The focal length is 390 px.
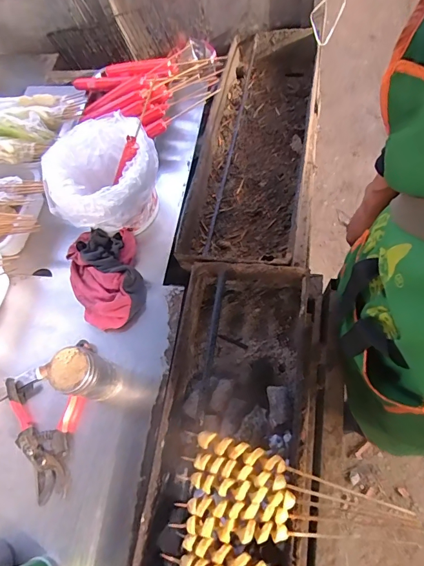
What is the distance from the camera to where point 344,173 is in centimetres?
157.9

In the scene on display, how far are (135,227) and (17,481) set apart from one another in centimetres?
44.8

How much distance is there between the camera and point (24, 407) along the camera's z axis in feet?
2.124

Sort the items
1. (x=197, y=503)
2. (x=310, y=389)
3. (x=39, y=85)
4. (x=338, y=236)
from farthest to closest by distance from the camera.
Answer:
(x=338, y=236) > (x=39, y=85) > (x=310, y=389) > (x=197, y=503)

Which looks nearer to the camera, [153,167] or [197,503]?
[197,503]

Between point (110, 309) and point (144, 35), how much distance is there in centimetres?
68.6

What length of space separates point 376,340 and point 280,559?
0.955 feet

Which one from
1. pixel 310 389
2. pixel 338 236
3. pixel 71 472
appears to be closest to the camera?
pixel 71 472

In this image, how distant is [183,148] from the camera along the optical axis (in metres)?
0.881

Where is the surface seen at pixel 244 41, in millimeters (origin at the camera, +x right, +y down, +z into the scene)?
(76, -559, 879)

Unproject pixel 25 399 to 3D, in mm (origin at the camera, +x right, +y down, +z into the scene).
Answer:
(-307, 191, 655)

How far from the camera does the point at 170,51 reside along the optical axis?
0.980 m

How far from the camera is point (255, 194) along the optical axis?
2.588 feet

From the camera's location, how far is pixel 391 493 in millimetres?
1139

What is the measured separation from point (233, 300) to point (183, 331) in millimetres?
128

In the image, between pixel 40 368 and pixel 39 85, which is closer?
pixel 40 368

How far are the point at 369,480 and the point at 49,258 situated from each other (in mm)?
1058

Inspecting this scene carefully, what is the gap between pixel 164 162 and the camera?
0.865 meters

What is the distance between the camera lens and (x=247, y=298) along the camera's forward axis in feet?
2.323

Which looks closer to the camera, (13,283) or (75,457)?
(75,457)

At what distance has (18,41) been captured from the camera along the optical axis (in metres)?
1.023

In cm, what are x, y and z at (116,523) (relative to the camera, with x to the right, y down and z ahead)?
(-13.4, 33.5, 57.0)

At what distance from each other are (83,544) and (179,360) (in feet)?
0.926
